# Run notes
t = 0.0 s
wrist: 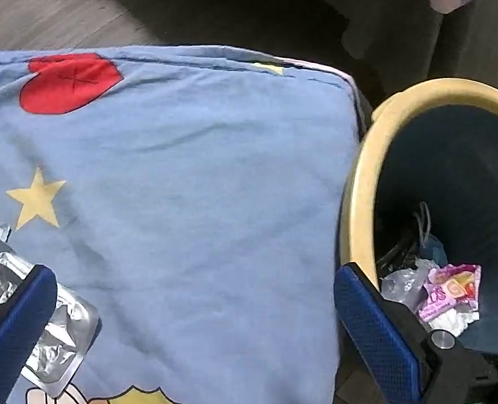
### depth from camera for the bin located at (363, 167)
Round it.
~19cm

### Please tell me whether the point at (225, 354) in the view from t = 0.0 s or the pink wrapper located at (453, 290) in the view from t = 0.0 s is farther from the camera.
The pink wrapper located at (453, 290) in the view from t = 0.0 s

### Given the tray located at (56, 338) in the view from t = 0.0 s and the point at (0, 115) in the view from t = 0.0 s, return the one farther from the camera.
The point at (0, 115) in the view from t = 0.0 s

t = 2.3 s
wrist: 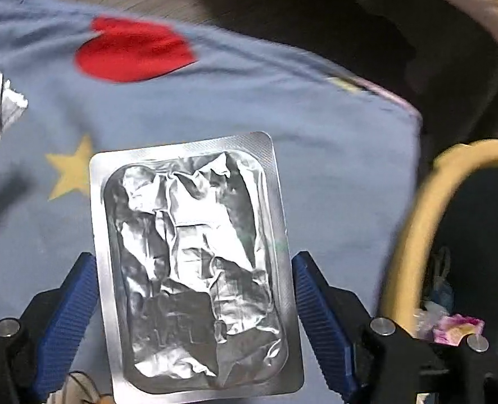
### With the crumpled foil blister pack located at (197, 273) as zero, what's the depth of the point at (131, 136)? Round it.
~10cm

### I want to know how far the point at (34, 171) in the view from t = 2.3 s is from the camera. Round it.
~20cm

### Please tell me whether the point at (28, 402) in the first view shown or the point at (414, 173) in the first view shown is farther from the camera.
The point at (414, 173) in the first view shown

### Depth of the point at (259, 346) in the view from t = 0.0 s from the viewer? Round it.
~18cm

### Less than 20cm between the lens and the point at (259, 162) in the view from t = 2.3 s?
Yes

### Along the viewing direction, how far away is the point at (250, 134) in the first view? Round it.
~23cm

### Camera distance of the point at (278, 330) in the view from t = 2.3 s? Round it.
~11cm

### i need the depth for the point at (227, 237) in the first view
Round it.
~20cm

